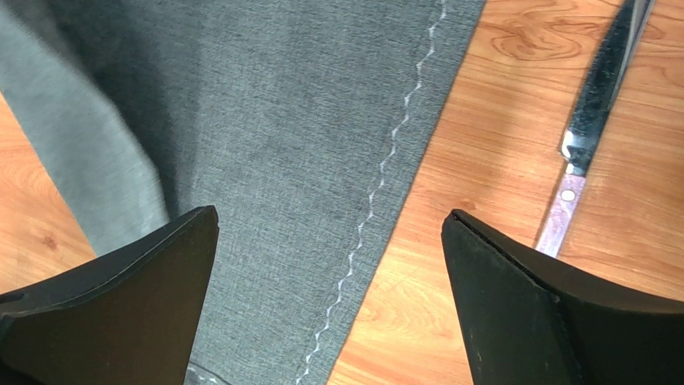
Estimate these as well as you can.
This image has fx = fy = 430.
To line up with the knife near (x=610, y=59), the gripper must shift right.
The gripper's remaining advance to be level with the knife is 106 mm.
